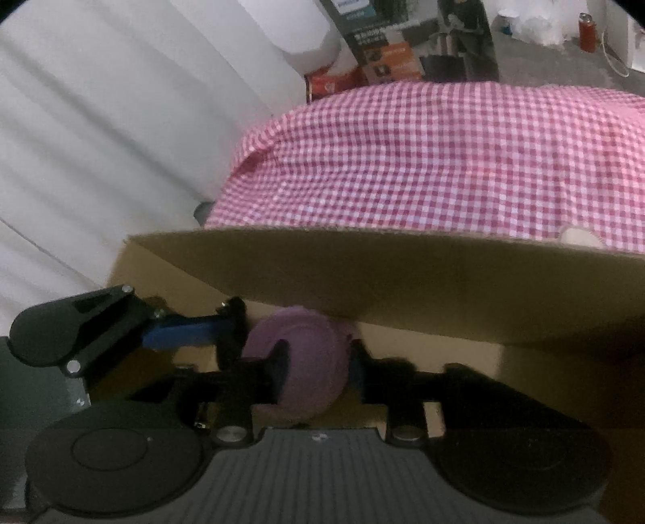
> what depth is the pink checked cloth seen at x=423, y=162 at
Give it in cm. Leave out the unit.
20.0
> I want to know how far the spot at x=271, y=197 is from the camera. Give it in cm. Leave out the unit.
26.5
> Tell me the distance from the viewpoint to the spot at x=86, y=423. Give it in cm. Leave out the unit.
4.6
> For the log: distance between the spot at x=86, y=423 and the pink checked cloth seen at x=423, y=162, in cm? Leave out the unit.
23.0
